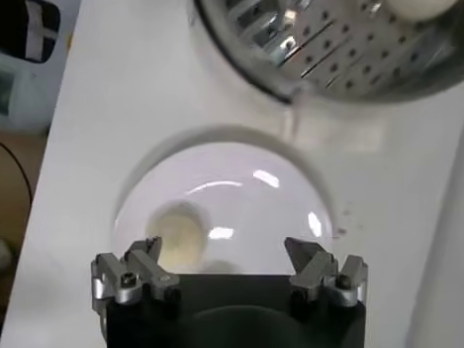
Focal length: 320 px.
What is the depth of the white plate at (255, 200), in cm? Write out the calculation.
True span ≈ 28.2 cm
Edges: (122, 205), (326, 210)
Span in pixels = √((326 − 122)² + (210 − 205)²) = 204 px
Depth = focal length × true span ÷ span in pixels = 320 × 28.2 ÷ 204 = 44.2 cm
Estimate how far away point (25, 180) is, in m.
1.187
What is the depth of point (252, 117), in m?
0.463
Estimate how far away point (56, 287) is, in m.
0.448
